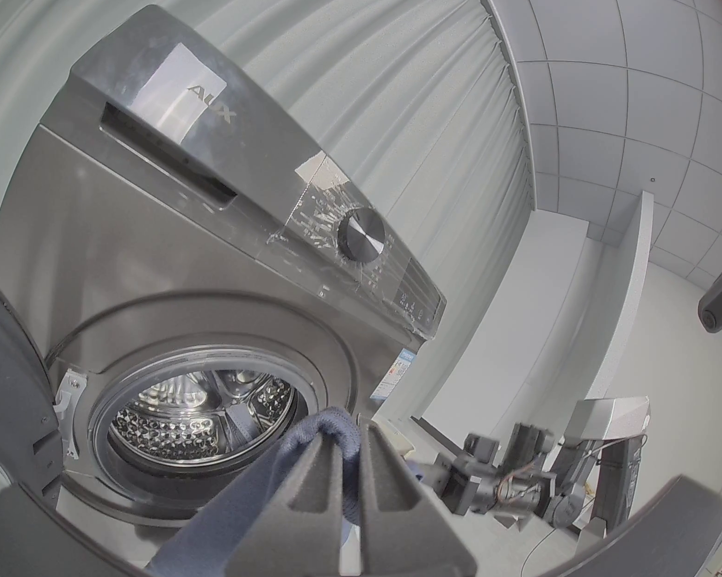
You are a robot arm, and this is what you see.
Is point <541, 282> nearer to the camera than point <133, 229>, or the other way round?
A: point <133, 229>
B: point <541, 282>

A

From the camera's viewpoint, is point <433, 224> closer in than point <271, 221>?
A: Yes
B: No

B

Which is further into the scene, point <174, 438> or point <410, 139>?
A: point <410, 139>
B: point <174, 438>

A

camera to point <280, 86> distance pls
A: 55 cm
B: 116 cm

A

